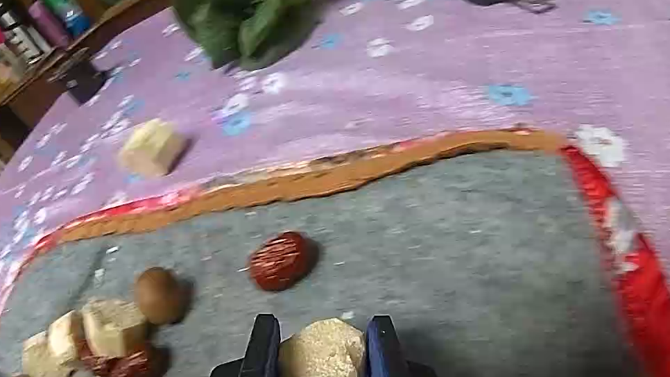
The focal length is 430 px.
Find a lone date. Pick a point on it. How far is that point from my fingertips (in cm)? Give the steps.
Where the fingertips would meet: at (317, 339), depth: about 12.9 cm
Lone date: at (282, 261), depth: about 17.0 cm
Forward = object depth - fingertip depth = 17.0 - 12.9 = 4.1 cm
Right of the fingertips: about -1.4 cm
Down from the fingertips: about -2.1 cm
Total distance = sqrt(forward^2 + right^2 + down^2) = sqrt(4.1^2 + (-1.4)^2 + (-2.1)^2) = 4.8 cm
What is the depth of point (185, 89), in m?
0.376
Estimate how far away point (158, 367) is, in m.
0.174
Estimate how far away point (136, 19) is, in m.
1.316
